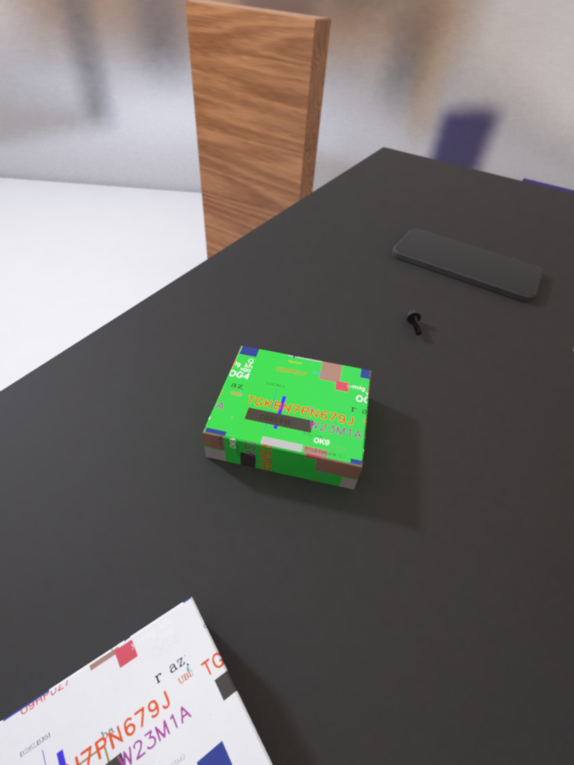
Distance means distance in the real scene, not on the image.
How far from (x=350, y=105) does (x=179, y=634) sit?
2.555 metres

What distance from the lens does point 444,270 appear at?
0.400 metres

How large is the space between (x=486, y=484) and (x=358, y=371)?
102 mm

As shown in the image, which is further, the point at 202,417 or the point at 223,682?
the point at 202,417

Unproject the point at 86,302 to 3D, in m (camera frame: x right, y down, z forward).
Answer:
(-0.827, -0.331, 1.648)

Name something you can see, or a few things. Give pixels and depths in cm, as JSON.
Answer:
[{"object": "bolt", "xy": [415, 320], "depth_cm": 33.4}]

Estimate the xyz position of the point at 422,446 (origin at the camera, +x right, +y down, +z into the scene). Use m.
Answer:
(0.087, 0.041, 0.256)

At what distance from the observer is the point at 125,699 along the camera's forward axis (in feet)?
0.450

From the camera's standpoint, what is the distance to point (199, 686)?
14.1 centimetres

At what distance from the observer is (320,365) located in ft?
0.865

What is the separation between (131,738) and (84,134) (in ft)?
9.277

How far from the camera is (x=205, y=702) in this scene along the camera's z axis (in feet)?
0.453

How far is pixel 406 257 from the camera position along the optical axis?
1.353 ft

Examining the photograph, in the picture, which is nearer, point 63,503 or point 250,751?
point 250,751

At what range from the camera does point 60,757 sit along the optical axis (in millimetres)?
127

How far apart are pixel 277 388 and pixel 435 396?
0.119 m

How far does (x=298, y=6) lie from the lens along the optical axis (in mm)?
1855

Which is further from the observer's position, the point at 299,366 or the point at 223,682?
the point at 299,366
